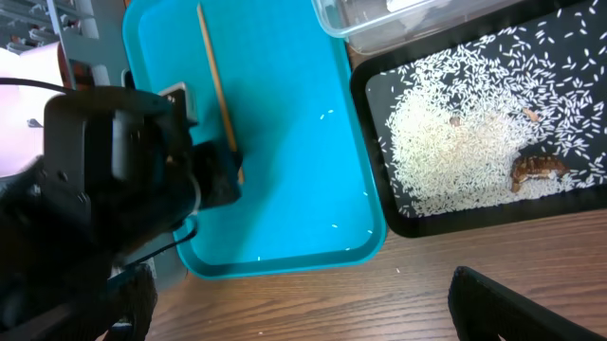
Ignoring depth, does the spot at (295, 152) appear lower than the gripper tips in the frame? No.
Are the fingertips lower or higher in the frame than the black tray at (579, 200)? Lower.
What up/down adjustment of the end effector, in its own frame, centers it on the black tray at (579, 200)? 7.0 cm down.
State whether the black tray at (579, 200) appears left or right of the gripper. Right.
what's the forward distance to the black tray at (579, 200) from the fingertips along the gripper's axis 17.2 cm.
